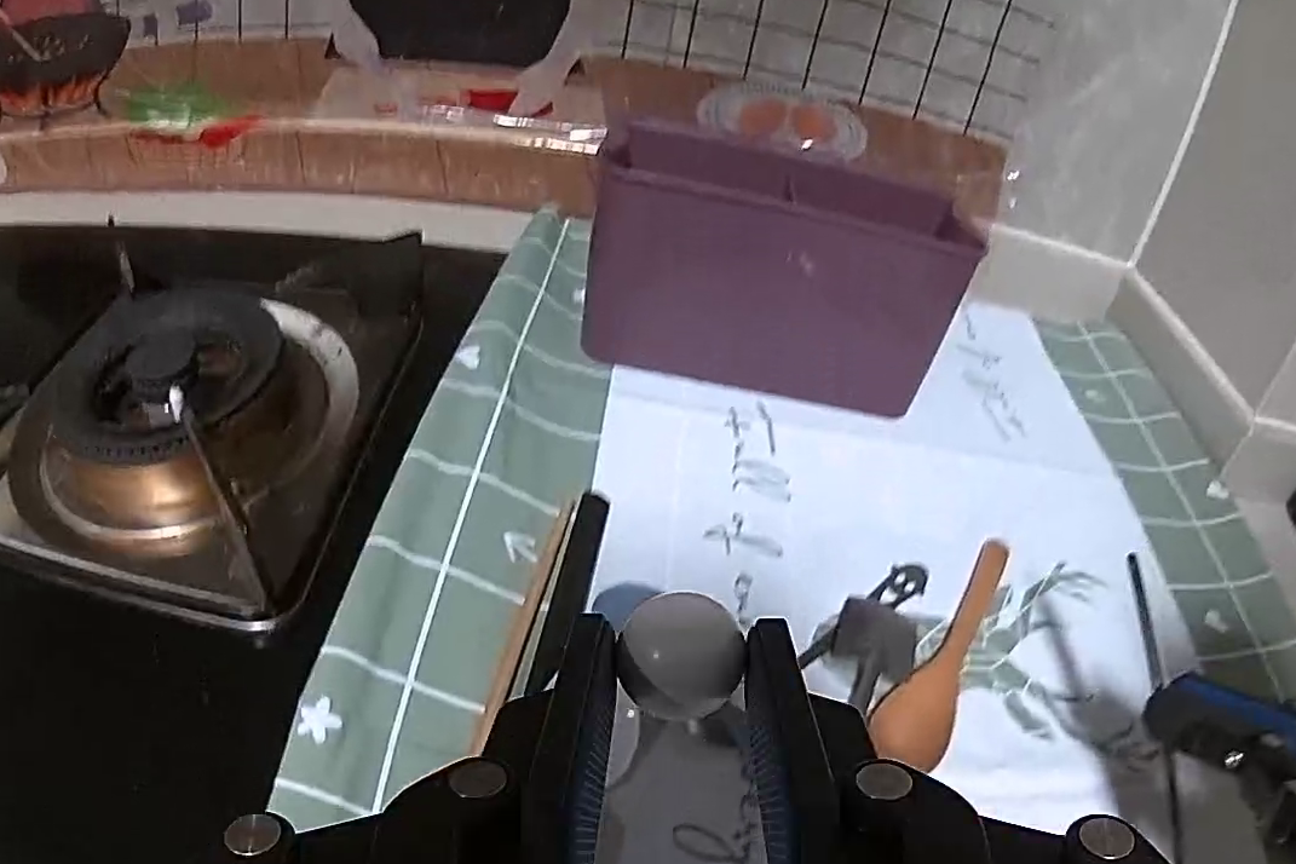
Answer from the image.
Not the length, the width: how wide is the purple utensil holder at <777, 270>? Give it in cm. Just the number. 18.0
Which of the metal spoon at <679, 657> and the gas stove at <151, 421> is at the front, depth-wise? metal spoon
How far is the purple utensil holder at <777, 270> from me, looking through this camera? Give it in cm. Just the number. 34.0
